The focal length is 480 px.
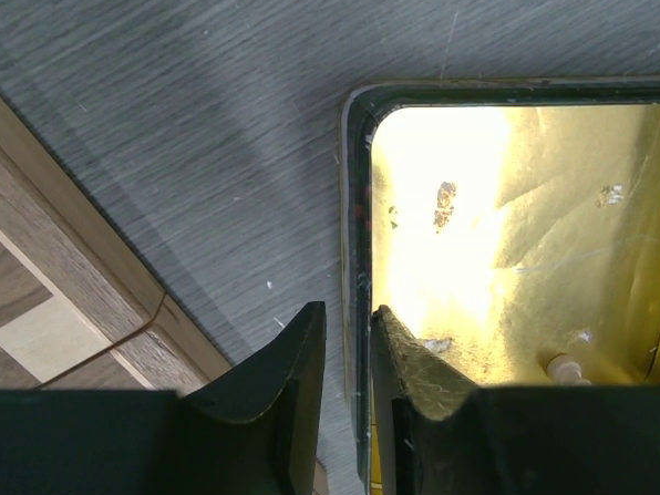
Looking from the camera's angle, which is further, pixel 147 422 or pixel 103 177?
pixel 103 177

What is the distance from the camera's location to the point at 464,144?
0.194m

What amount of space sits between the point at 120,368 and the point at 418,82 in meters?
0.162

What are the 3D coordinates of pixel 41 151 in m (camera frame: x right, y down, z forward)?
(-0.104, -0.035, 0.178)

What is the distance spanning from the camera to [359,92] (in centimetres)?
17.9

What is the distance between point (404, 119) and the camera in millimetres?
188

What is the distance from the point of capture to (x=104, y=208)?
0.193m

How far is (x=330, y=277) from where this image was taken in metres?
0.215

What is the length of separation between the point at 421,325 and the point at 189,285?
4.26 inches

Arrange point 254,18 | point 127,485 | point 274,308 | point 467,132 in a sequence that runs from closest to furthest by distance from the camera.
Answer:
point 127,485, point 254,18, point 467,132, point 274,308

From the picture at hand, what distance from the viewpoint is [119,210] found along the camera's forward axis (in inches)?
7.63

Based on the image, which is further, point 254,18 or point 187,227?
point 187,227

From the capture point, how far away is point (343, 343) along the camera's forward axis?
0.228m

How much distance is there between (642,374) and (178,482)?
279 mm

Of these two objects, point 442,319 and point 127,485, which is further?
point 442,319

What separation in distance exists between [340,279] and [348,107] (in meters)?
0.075

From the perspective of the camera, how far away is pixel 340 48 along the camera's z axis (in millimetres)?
177

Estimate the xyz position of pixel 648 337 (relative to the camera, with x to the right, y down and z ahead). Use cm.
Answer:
(16.5, 4.6, 23.7)

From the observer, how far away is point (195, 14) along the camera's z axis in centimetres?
16.8

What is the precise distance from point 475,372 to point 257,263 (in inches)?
5.00

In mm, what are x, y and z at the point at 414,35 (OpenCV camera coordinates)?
(32, -78, 177)

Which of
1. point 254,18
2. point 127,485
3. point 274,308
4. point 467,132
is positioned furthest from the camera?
point 274,308

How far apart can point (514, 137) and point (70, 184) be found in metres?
0.174
